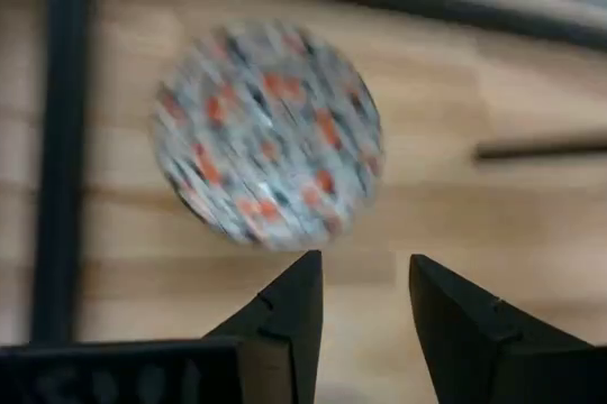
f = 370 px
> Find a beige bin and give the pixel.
not in the image
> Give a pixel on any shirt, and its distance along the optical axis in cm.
not in view
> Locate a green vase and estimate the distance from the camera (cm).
green vase not visible
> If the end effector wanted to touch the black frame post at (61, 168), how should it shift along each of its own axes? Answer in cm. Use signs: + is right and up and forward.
(-16.9, 0.5, 10.4)
